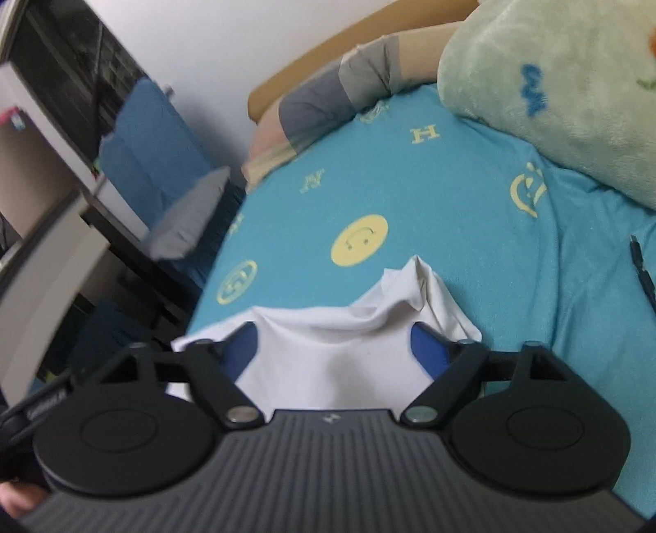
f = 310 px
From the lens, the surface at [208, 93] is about 101.7 centimetres away.
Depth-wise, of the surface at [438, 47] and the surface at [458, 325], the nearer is the surface at [458, 325].
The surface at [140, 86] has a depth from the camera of 82.5 centimetres.
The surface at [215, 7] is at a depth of 76.3 centimetres.
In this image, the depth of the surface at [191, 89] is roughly 100.7 centimetres.
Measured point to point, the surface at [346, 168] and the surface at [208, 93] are 91.8 centimetres apart.
